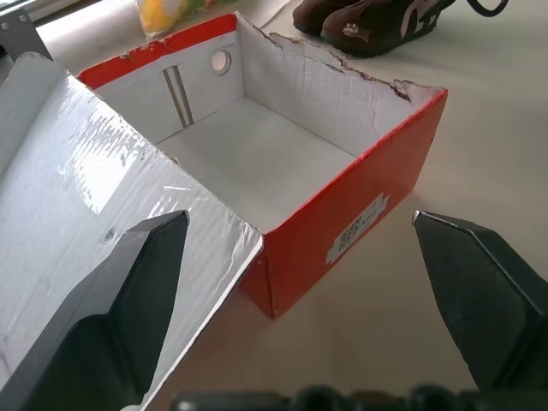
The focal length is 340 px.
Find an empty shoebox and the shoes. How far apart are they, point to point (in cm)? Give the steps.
Empty shoebox: at (342, 232), depth ~ 19.1 cm
Shoes: at (368, 20), depth ~ 34.6 cm
Difference across the image ~ 21.3 cm
Depth difference = 34.6 - 19.1 = 15.5 cm
Distance = sqrt(difference across the image**2 + depth difference**2) = sqrt(21.3**2 + 15.5**2) = 26.3 cm
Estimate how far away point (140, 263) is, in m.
0.070
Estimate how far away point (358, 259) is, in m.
0.217
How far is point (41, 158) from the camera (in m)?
0.210
